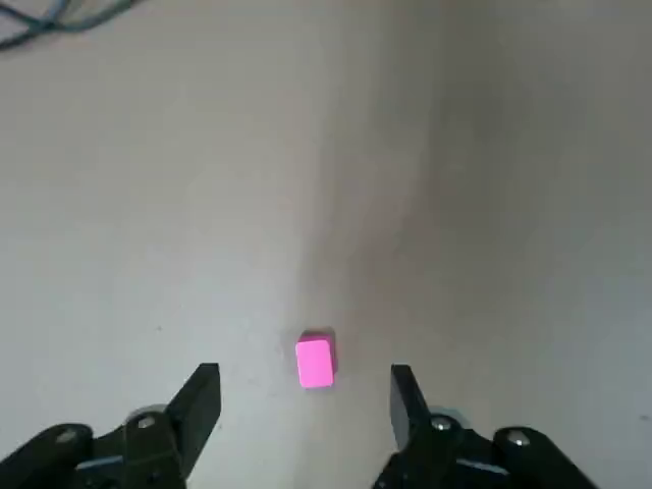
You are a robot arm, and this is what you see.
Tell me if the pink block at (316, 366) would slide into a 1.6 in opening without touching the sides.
Yes.

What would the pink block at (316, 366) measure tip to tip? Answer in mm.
35 mm.

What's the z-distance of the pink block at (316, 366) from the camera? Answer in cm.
27.0 cm.

